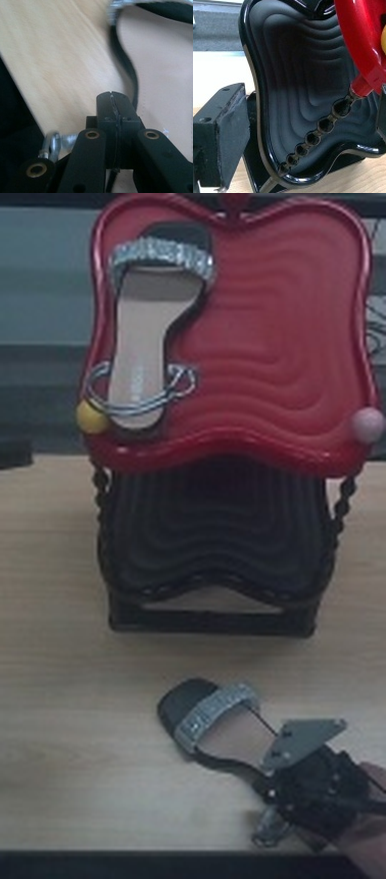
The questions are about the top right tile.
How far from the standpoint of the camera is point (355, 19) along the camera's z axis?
14.9 cm

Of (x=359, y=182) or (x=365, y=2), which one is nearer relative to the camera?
(x=365, y=2)

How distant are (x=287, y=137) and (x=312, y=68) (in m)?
0.127

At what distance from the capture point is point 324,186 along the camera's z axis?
1.402 feet

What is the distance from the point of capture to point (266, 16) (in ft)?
1.125

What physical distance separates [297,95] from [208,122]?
0.931 feet

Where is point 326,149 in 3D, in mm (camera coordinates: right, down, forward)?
(60, 86, 353)

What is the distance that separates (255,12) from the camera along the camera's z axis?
33.3cm

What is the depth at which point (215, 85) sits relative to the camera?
0.475m

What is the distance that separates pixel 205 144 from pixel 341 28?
122 mm

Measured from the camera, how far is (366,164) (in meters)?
0.499

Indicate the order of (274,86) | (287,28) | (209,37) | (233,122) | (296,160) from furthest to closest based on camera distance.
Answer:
(209,37) → (287,28) → (274,86) → (296,160) → (233,122)

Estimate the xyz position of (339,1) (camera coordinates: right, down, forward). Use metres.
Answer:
(0.035, -0.067, 0.155)

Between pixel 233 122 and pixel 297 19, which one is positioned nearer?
pixel 233 122

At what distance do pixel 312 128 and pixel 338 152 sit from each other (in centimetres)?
6.0

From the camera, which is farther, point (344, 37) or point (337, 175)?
point (337, 175)

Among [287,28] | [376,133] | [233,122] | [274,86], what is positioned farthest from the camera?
[376,133]

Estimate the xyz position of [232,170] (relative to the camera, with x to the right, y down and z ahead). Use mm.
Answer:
(-22, 29, 87)

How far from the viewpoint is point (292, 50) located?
360mm

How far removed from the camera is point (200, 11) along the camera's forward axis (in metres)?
1.600

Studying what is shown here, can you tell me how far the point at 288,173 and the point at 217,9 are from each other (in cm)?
166.4

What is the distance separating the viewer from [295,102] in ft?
1.147
